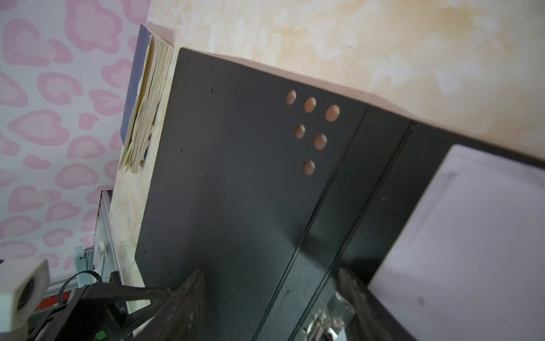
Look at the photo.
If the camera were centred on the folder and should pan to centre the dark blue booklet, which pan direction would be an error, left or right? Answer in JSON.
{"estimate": "right"}
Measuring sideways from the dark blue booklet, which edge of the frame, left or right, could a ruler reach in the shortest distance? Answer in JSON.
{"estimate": "left"}
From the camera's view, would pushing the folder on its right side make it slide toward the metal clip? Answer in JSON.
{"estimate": "no"}
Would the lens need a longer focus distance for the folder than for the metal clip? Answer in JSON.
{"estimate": "yes"}
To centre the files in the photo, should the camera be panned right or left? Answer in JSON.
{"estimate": "right"}
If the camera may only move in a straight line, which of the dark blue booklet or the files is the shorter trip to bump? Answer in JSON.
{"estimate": "the files"}
